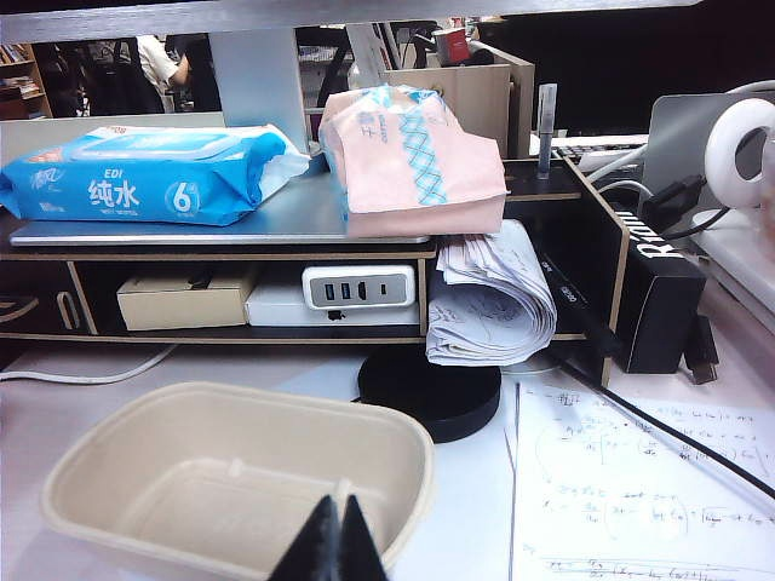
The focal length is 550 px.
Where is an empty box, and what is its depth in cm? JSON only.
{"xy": [242, 395], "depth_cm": 32.8}
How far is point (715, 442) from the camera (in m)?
0.343
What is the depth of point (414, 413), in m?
0.357
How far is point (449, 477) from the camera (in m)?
0.325
